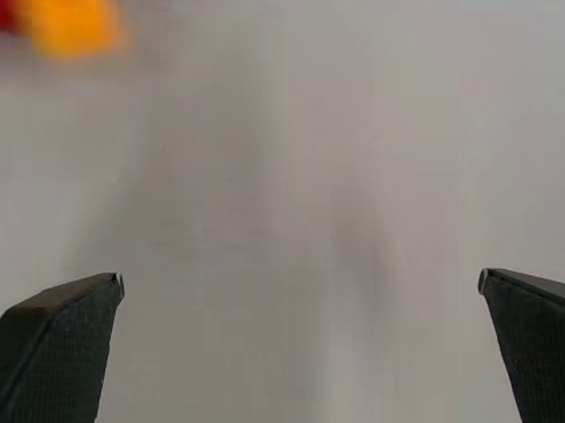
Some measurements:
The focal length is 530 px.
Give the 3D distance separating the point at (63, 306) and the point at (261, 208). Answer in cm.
Looks like 11.2 centimetres.
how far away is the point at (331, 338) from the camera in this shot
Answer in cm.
Roughly 16.7 centimetres from the viewpoint.
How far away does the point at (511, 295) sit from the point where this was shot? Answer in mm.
93 millimetres or so.
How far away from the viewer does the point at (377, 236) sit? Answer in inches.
Close to 7.4 inches.
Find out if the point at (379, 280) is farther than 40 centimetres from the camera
no
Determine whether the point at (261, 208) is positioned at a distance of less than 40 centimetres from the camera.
yes
